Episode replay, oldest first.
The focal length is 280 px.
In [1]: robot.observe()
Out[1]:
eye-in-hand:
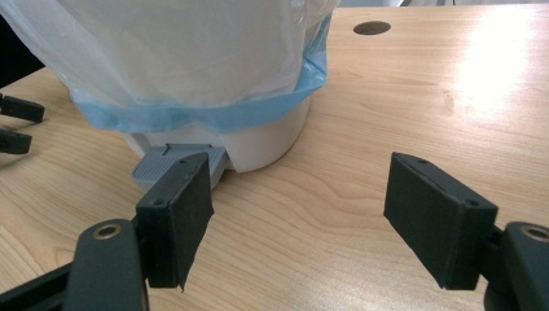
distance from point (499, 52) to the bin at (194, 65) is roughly 0.316 meters
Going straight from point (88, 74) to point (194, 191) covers 0.133 meters.
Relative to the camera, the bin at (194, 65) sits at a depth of 0.143 meters.
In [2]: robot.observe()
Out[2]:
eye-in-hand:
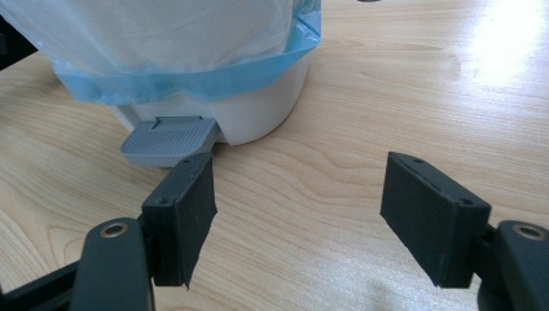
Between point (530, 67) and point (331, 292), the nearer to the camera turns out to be point (331, 292).
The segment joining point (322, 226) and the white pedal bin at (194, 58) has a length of 0.116 meters.
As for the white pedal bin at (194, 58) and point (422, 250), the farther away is the white pedal bin at (194, 58).
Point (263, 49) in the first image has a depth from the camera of 0.146 meters.
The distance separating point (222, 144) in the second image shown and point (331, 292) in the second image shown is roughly 0.135 meters.
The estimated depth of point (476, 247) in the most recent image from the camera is 0.068 meters.
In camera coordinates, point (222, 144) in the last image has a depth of 0.225 meters.
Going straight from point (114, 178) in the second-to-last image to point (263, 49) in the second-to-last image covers 0.193 meters.
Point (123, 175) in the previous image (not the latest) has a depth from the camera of 0.255 meters.
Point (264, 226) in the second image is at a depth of 0.170 meters.
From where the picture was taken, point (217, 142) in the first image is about 0.207 meters away.
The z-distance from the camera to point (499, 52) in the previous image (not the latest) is 0.289 meters.
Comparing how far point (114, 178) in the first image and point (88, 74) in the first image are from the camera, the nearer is point (88, 74) in the first image.
